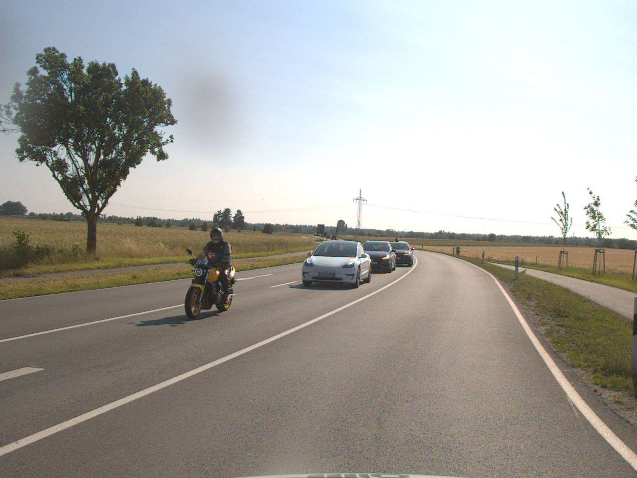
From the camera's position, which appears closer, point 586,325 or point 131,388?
point 131,388

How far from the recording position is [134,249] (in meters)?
38.4

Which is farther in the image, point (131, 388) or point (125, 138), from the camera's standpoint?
point (125, 138)

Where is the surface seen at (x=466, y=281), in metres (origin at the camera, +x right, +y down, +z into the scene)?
(5.86, 1.60, 25.51)

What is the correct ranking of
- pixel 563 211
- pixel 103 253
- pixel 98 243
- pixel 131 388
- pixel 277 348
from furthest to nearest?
pixel 563 211 → pixel 98 243 → pixel 103 253 → pixel 277 348 → pixel 131 388

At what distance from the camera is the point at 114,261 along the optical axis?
32.8 metres

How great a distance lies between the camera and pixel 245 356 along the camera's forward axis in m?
8.21

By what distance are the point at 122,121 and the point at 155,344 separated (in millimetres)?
22698

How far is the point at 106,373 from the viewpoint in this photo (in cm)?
701

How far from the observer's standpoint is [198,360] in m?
7.90

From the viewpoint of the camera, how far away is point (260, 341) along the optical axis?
31.2ft

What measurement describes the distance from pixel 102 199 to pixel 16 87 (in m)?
6.68

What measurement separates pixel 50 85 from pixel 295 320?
2295 cm

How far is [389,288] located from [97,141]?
54.1 ft

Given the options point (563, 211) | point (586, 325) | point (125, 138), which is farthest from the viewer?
point (563, 211)

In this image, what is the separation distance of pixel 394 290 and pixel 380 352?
1100cm

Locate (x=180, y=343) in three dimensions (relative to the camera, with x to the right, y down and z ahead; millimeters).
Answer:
(-1935, 1401, 9036)

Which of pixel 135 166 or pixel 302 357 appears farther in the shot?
pixel 135 166

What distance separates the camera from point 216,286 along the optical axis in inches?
490

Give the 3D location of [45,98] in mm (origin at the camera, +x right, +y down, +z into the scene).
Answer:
(-11974, -5881, 28334)

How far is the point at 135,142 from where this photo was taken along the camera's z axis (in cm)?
3387

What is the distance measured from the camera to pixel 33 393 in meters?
6.08

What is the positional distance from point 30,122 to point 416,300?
20.6 m
